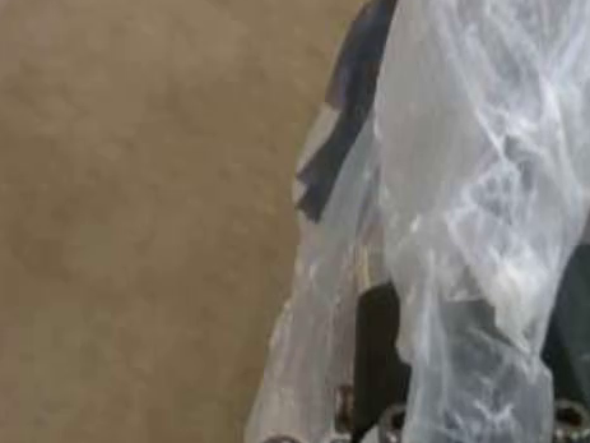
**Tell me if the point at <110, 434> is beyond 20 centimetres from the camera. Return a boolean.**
true

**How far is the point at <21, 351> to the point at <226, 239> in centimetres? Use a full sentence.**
The point at <21, 351> and the point at <226, 239> are 13.7 centimetres apart.

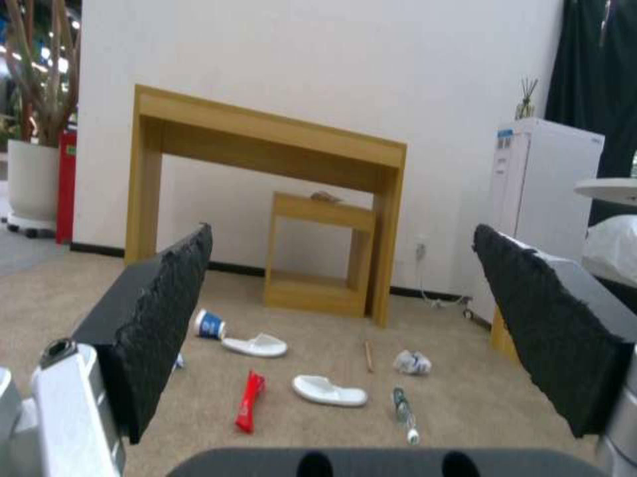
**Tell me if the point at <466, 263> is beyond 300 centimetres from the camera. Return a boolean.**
false

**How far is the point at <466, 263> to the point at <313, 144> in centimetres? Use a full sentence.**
The point at <466, 263> and the point at <313, 144> are 159.6 centimetres apart.

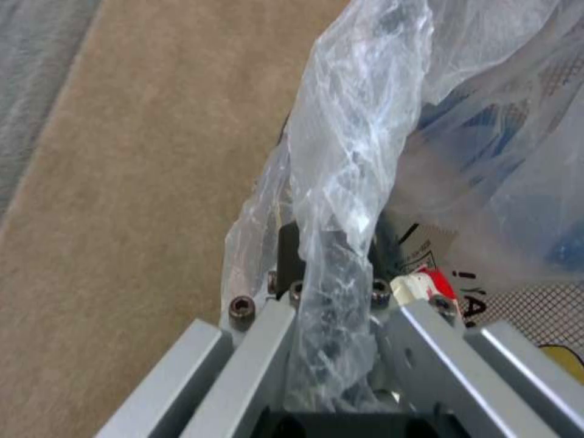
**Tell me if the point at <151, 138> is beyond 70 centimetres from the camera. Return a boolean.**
false

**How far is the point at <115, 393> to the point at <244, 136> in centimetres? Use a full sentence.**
The point at <115, 393> and the point at <244, 136> are 36.2 centimetres apart.

